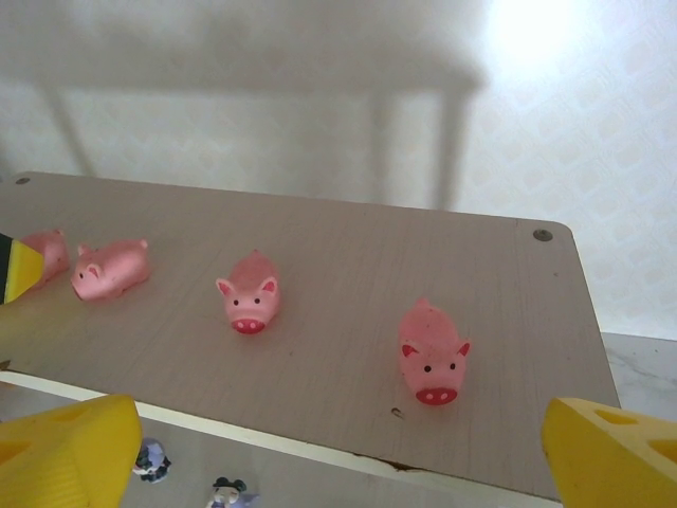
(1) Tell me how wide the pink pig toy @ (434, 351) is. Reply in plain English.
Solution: Something like 3.0 cm.
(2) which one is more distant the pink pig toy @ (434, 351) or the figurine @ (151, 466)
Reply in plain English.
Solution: The figurine is farther.
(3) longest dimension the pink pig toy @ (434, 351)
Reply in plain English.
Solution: I make the pink pig toy @ (434, 351) about 4.5 cm.
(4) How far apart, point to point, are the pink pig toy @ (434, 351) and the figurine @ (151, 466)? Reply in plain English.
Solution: 37.5 cm
